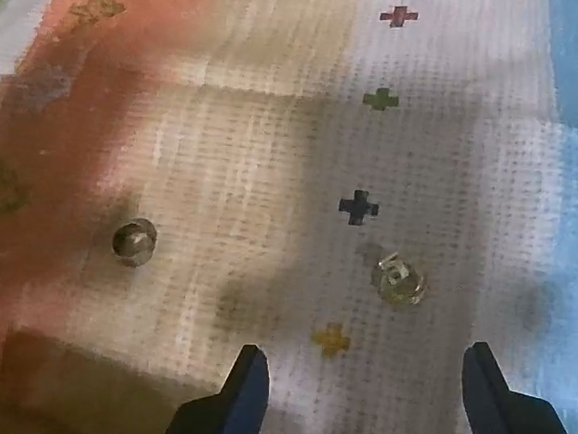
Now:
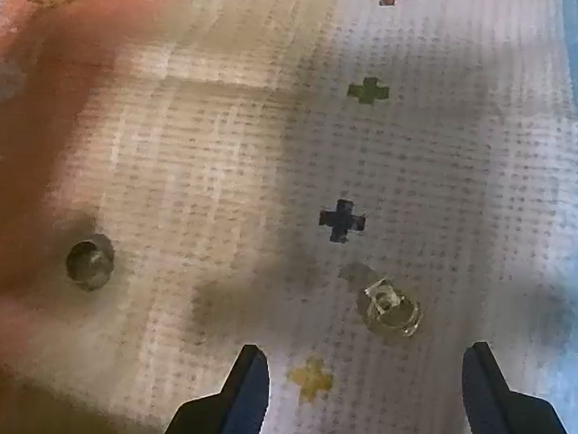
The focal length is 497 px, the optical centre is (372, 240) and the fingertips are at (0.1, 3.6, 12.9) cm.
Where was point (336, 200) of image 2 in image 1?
[353, 190]
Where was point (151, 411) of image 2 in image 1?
[188, 370]
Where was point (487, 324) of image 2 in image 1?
[481, 295]
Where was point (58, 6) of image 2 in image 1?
[99, 19]
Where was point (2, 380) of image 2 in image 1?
[43, 348]
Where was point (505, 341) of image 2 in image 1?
[497, 308]
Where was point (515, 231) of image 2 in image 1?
[505, 216]
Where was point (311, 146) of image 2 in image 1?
[333, 145]
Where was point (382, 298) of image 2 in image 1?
[393, 271]
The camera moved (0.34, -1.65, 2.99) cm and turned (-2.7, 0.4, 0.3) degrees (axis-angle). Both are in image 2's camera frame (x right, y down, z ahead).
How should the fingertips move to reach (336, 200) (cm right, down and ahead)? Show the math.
Match in image 1: (353, 190)
Lens distortion: small
Without the rotation = (353, 190) rotated by (2.7, -0.4, -0.3) degrees = (349, 166)
Shift in y = 166 - 200 = -34 px
Pixels from centre = 166 - 240 = -74 px
Depth = (focal length * move down - pixels from centre * move ahead) / shift = (497 * (-1.65) - (-74) * 2.99) / (-34) = (-820.05 - (-221.26)) / (-34) = -598.79 / (-34) = 17.6 cm
Right of the camera = (x - centre x) * depth / focal length = (336 - 372) * 17.6 / 497 = -1.3 cm
Down from the camera = (y - centre y) * depth / focal length = (200 - 240) * 17.6 / 497 = -1.4 cm
Offset = (right, down, depth) - fingertips = (-1.3, -1.4, 17.6) - (0.1, 3.6, 12.9) = (-1.4, -5.0, 4.7) cm
If I closed now, would that point be between the fingertips? no
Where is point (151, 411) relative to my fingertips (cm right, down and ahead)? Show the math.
Match in image 1: (188, 370)
Lens distortion: too large to triangulate
Estimated depth ~ 15.4 cm
Right of the camera ~ -7.7 cm
Down from the camera ~ 6.0 cm
Offset = (right, down, depth) - fingertips = (-7.7, 6.0, 15.4) - (0.1, 3.6, 12.9) = (-7.8, 2.4, 2.5) cm
If I closed now, would that point be between the fingertips? no
